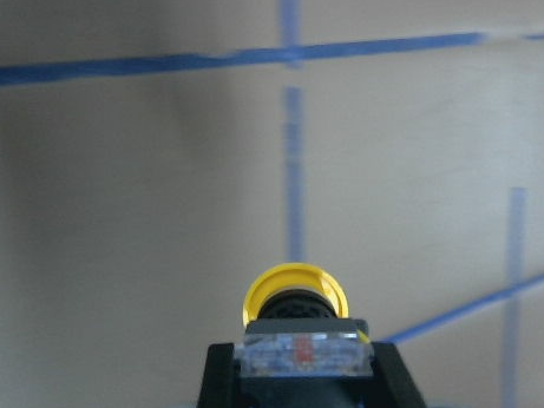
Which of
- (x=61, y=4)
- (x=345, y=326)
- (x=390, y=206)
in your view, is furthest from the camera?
(x=390, y=206)

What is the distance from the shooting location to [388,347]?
155 mm

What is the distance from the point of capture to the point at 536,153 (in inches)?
20.51

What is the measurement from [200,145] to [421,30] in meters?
0.203

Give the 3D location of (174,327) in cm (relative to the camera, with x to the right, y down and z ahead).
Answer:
(-6.5, 8.1, 36.4)

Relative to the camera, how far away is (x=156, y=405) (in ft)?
1.211

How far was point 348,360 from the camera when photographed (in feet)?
0.460

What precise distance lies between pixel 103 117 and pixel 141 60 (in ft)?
0.132

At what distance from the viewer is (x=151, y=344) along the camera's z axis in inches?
14.10

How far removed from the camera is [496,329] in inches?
21.36

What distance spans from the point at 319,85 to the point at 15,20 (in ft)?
0.649

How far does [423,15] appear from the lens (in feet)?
1.374

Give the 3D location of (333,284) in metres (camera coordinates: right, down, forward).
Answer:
(0.022, 0.029, 0.201)

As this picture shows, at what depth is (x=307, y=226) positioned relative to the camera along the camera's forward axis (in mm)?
403

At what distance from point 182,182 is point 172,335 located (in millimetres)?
103

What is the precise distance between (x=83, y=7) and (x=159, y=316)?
0.638 ft

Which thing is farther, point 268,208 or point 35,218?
point 268,208

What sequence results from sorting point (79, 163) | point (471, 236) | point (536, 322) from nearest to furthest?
point (79, 163) → point (471, 236) → point (536, 322)

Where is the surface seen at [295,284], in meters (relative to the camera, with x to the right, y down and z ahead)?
(0.008, 0.028, 0.195)

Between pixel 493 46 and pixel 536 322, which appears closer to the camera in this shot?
pixel 493 46

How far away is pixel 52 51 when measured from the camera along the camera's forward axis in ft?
0.962

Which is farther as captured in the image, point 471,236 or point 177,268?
point 471,236

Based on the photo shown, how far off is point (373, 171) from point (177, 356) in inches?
7.80
